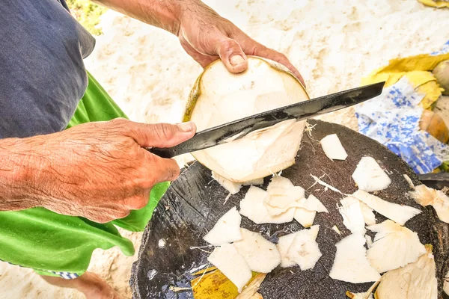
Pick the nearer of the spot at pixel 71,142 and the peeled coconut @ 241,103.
The spot at pixel 71,142, it seems.
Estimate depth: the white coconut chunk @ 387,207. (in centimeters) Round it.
48 cm from the camera.
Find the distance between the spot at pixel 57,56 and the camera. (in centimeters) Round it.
51 cm.
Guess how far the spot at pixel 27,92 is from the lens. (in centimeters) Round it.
It's 48 cm away.
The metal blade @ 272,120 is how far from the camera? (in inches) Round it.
Estimated at 18 in.
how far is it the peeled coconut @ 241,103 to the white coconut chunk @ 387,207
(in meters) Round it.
I'd say 0.22 m.
